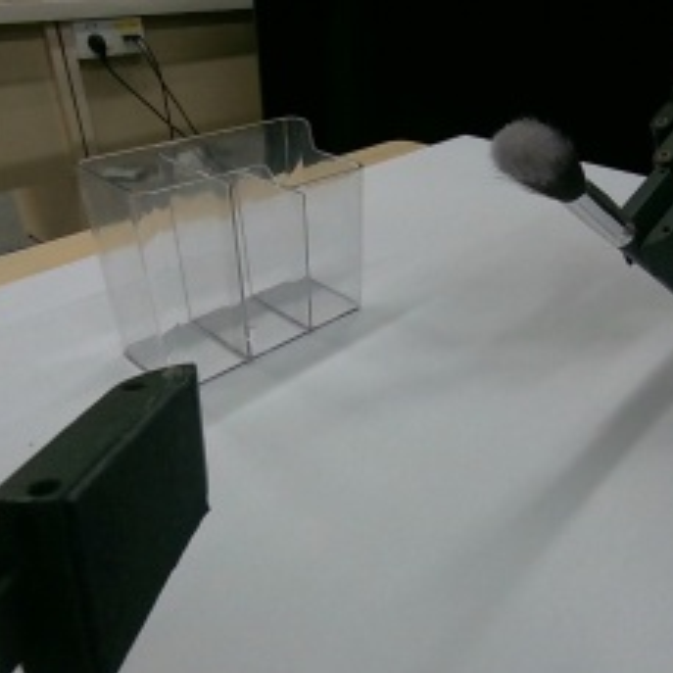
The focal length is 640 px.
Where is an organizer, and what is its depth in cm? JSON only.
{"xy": [224, 210], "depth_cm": 28.2}
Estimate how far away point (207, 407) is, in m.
0.306
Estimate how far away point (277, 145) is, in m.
0.359
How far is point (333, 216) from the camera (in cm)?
33.4
